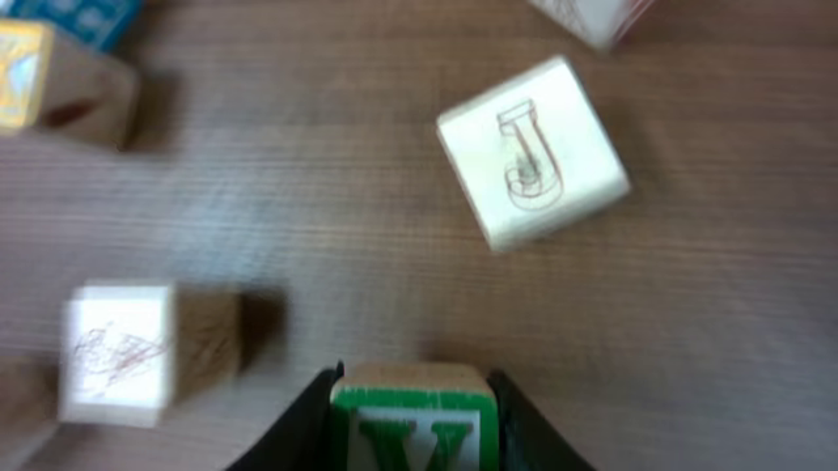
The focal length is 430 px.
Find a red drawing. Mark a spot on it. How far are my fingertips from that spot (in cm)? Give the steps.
Where the fingertips would meet: at (413, 390), depth: about 9.5 cm
Red drawing: at (533, 174), depth: about 9.3 cm
Forward = object depth - fingertip depth = 9.3 - 9.5 = -0.2 cm
Right of the fingertips: about 2.6 cm
Down from the fingertips: about -4.8 cm
Total distance = sqrt(forward^2 + right^2 + down^2) = sqrt((-0.2)^2 + 2.6^2 + (-4.8)^2) = 5.5 cm
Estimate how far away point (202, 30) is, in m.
0.145
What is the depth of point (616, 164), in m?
0.093
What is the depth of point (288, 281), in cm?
13.3
